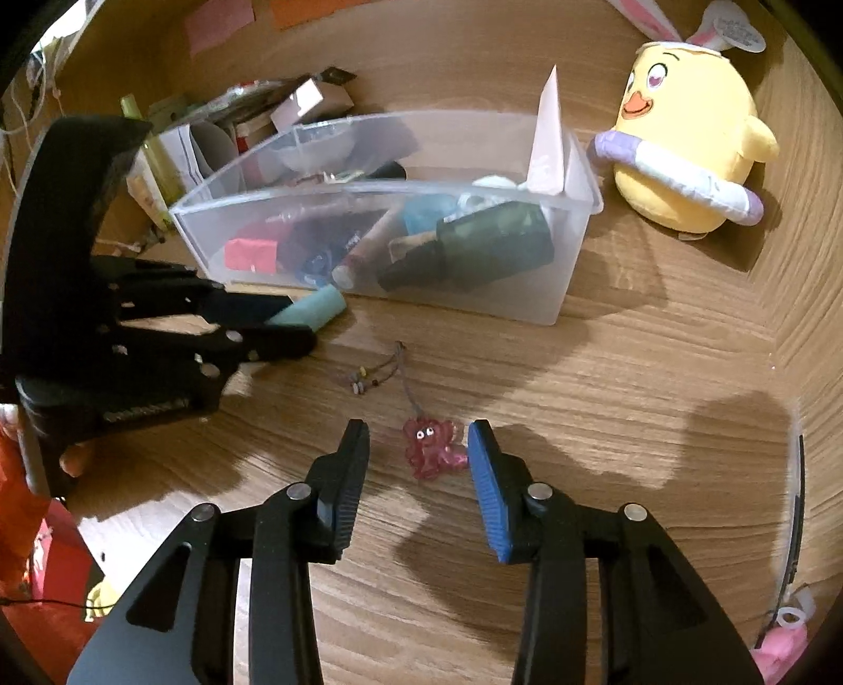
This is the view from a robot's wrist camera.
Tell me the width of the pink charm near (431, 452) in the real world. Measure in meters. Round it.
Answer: Around 0.02 meters.
